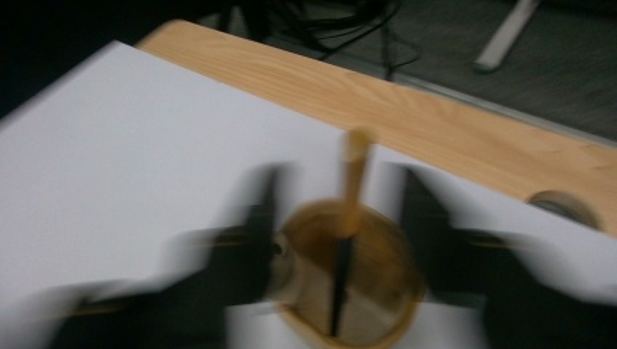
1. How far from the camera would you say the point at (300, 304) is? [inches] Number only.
5.7
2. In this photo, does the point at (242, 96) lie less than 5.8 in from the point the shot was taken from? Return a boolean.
false
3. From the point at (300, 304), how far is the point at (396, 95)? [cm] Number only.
25.9
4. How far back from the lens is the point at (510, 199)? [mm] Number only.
233
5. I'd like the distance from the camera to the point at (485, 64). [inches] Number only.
45.7
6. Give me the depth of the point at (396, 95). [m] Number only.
0.337
